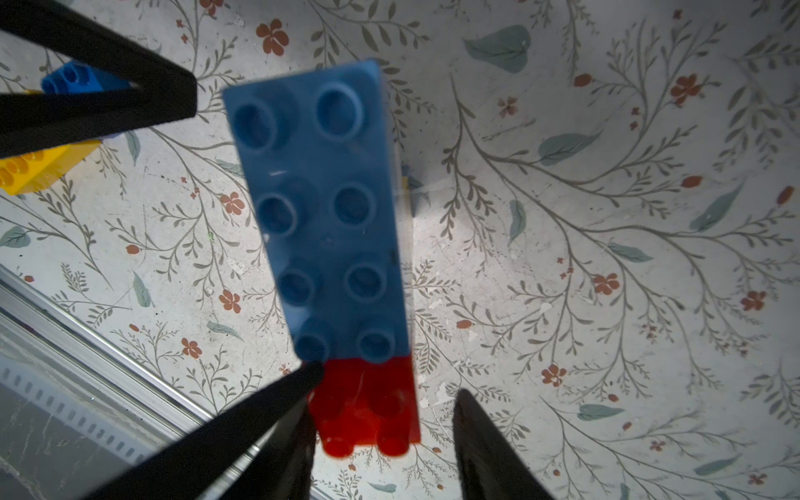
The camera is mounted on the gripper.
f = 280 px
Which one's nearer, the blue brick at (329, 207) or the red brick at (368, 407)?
the blue brick
